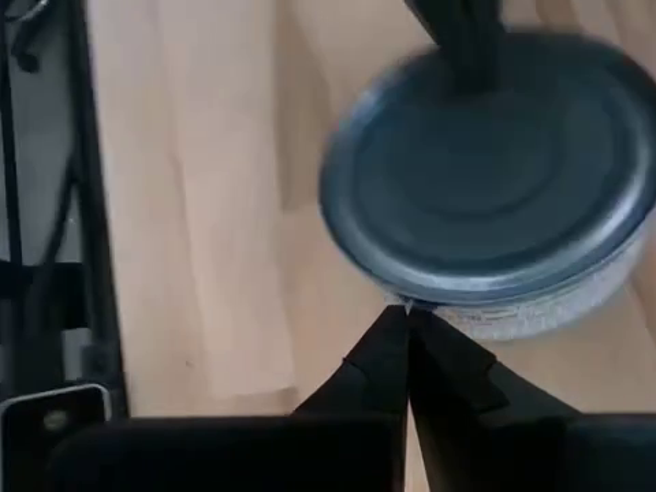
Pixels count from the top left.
How far away does the spot at pixel (114, 261) sit from the point where this was shot in inches? Just the number.
9.4
Please report the distance between the lens and the spot at pixel (160, 258). Give it in inches. Just the number.
8.8
Compared with the spot at pixel (103, 138), is the spot at pixel (637, 304) closer to the camera? Answer yes or no.
yes
Which one is less deep in the scene, the spot at pixel (94, 345) or the spot at pixel (66, 62)?
spot at pixel (94, 345)
What's the range from the camera to the spot at pixel (485, 194) in inches? Just the number.
4.7
How distant is the spot at pixel (160, 258) from the spot at pixel (94, 345) in inches? Just the number.
2.2
